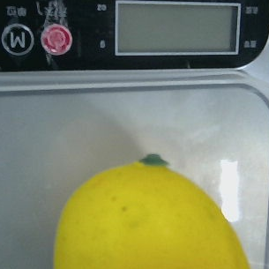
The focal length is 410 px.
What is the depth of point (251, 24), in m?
0.185
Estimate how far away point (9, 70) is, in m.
0.165
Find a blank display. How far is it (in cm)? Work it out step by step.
Pixel: (176, 29)
Opposite edges: (116, 27), (238, 27)
Apparent size = 238 - 116 = 122 px
Actual size ≈ 5.6 cm
Distance = focal length * actual size / apparent size = 410 * 5.6 / 122 = 18.8 cm
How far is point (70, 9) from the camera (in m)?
0.166
